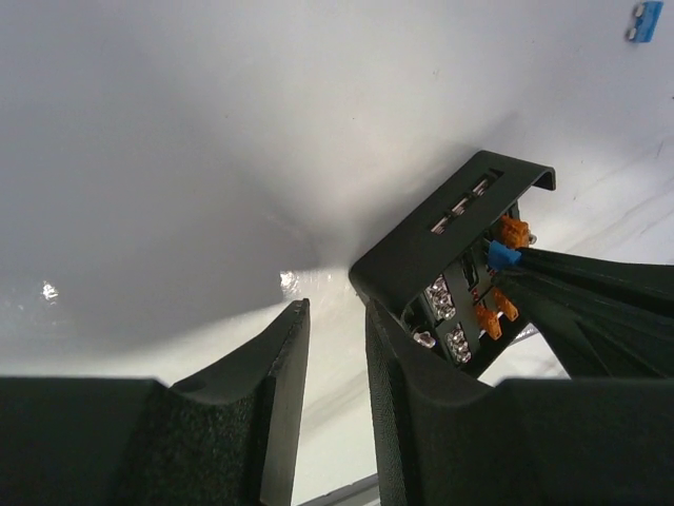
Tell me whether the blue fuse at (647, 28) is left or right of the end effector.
Right
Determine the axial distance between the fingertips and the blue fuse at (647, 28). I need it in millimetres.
146 millimetres
